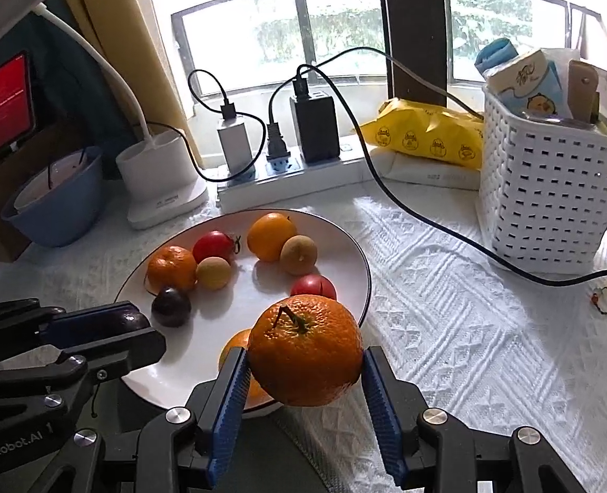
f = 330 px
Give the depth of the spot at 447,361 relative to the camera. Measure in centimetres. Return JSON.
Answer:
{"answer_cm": 16.6}
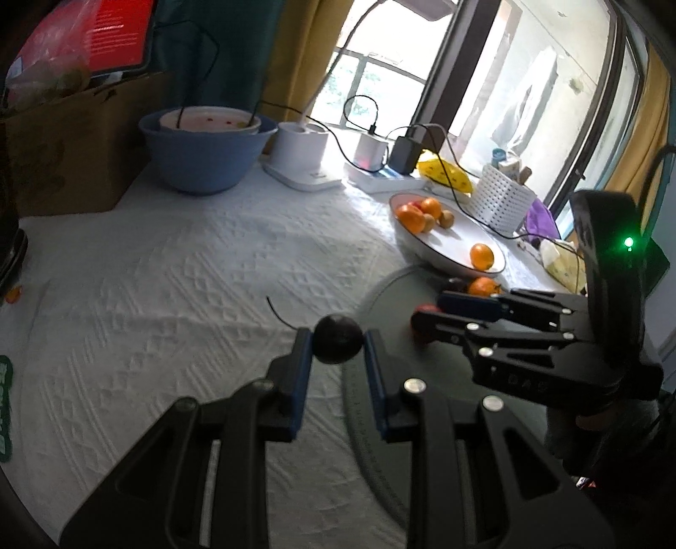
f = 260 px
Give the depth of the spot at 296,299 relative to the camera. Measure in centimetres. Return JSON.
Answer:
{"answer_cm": 19.8}
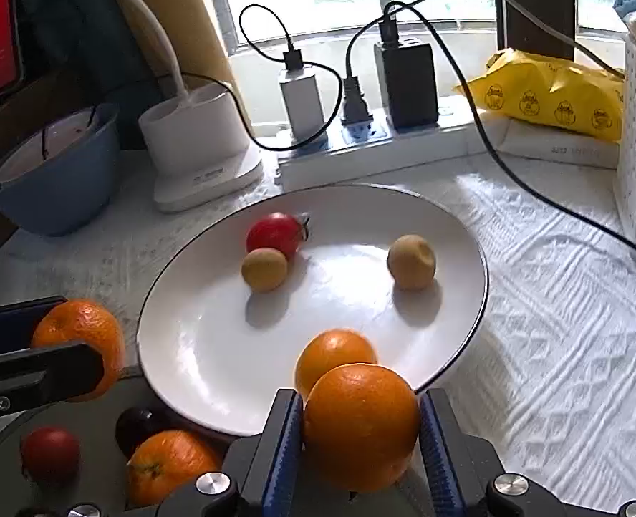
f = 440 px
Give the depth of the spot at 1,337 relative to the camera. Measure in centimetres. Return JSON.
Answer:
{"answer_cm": 14.4}
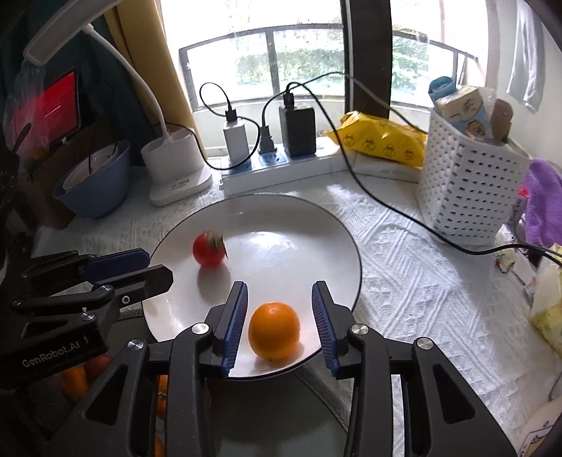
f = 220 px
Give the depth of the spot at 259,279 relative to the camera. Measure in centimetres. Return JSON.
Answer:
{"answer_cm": 18.1}
